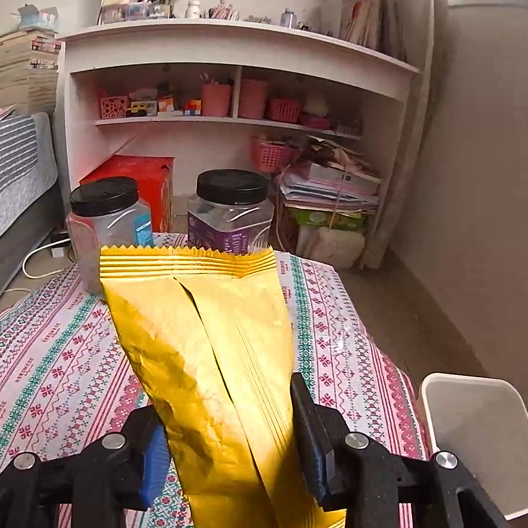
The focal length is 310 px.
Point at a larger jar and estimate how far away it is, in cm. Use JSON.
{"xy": [231, 209], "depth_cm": 36.1}
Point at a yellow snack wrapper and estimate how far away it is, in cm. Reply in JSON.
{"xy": [204, 327], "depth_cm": 9.4}
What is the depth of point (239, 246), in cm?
38.9
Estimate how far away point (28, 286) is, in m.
0.823
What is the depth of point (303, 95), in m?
0.929
